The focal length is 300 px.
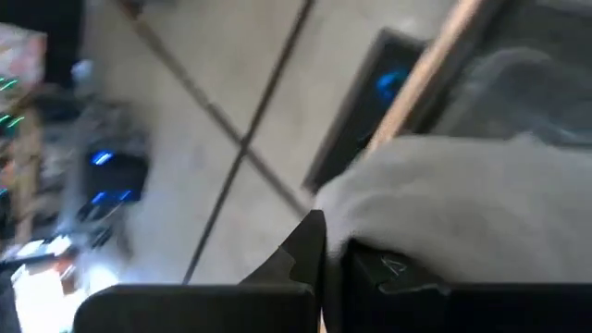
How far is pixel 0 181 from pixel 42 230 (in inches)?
23.34

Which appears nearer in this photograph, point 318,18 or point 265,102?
point 318,18

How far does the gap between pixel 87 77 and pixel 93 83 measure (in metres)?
0.253

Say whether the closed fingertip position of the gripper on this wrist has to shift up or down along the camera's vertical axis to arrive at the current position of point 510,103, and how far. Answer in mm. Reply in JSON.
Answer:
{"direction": "up", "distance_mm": 79}

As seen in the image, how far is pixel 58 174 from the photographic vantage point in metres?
2.652

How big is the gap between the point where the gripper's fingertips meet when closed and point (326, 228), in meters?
0.020

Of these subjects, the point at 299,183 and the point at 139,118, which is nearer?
the point at 299,183

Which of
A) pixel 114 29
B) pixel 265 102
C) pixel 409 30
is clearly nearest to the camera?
pixel 409 30

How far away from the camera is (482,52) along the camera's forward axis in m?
0.282

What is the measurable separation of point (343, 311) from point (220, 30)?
85.51 inches

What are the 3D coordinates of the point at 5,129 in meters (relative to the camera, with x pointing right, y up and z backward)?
(-2.438, 0.334, -2.466)

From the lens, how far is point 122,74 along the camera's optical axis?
312.6 cm

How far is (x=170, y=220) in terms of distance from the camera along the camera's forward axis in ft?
8.336

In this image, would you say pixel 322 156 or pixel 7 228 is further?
pixel 7 228

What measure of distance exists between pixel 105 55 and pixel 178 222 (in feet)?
7.750

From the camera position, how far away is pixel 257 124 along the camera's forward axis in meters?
1.752

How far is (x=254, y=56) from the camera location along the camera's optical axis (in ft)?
5.723

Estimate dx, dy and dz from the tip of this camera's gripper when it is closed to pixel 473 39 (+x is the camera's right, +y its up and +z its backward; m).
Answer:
(0.154, 0.141, -0.169)

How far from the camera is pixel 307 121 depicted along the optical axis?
1494 mm

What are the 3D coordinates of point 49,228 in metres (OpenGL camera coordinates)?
(-2.366, -0.558, -2.814)

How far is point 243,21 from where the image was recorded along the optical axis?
1806 mm

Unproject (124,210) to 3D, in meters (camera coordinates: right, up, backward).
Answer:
(-1.885, -0.446, -3.221)

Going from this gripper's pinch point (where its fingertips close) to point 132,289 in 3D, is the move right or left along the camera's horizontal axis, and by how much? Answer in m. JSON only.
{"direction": "left", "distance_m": 0.030}

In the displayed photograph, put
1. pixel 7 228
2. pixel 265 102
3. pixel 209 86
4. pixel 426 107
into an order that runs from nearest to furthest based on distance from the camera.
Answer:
pixel 426 107
pixel 265 102
pixel 209 86
pixel 7 228

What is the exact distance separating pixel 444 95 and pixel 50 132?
2.951 meters

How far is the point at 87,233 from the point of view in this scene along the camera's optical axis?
10.755ft

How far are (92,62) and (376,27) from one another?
12.877 feet
